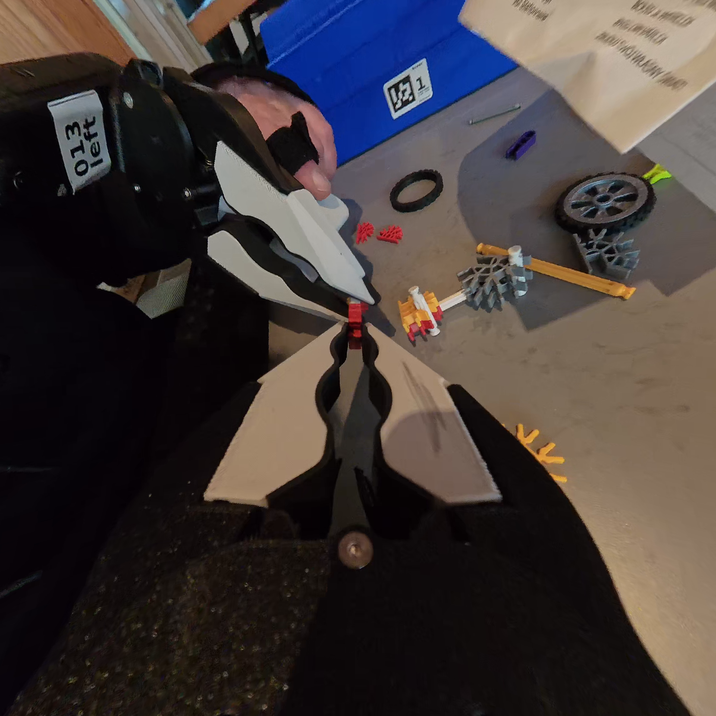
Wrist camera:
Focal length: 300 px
### Pixel (x=557, y=85) is how far from the camera? Give it in centimeters.
Somewhere near 8.2 centimeters.

### By what amount is the wheel at (x=604, y=201) deeper than the grey table at (x=581, y=426)? Give it in centimeters.
By about 4.3 centimeters.

### Find the distance between the white rod at (x=421, y=303) and the camera. Give it in centimeters.
Depth: 17.5 centimeters.

### Is the loose tyre at (x=416, y=190) more than 20 centimeters from where the picture was taken? Write 1 for yes and 0 for no.
1

### Which has the larger distance to the camera, the red connector at (x=354, y=321) or the blue bin at (x=368, y=50)?
The blue bin sits farther back.

### Along the viewing direction, how far away is the yellow rod at (x=562, y=271)? Give it in centimeters.
About 16.5 centimeters from the camera.

### depth from camera for pixel (x=301, y=681)
Give it in centimeters.
Looks like 3.8 centimeters.

### If you measured straight from the red connector at (x=354, y=321) to the grey table at (x=581, y=426) with a ruler, what would you get? Give it in centimeters.
About 11.3 centimeters.

